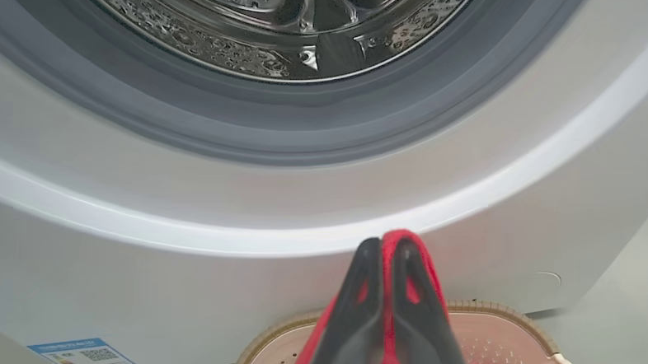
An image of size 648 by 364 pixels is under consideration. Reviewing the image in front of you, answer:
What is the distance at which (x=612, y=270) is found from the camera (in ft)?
1.591

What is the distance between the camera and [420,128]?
245mm

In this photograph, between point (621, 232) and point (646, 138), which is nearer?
point (646, 138)

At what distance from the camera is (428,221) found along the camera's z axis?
11.57 inches

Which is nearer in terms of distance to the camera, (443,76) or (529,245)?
(443,76)

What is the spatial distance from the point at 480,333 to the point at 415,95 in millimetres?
241

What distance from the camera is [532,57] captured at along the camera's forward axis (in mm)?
212

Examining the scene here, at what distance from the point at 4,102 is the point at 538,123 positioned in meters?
0.297

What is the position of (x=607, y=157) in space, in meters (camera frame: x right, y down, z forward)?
(0.195, -0.017, 0.253)

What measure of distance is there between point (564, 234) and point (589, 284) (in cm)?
14.2

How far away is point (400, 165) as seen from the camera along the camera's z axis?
0.268 m

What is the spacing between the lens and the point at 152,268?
0.300 m

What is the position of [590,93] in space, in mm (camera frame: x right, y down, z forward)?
(166, -55, 230)

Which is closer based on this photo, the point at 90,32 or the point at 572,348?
the point at 90,32

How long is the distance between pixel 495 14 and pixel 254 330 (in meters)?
0.331

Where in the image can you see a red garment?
(392, 357)

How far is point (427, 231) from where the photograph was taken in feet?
0.967

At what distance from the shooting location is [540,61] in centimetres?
21.7
